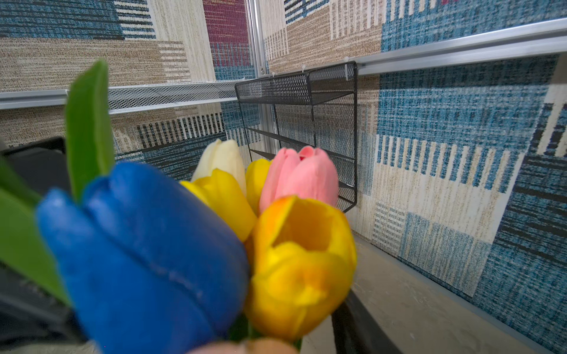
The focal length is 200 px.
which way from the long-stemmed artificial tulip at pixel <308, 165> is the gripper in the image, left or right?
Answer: left
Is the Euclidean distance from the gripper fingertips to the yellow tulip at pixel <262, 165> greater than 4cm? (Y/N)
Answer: Y
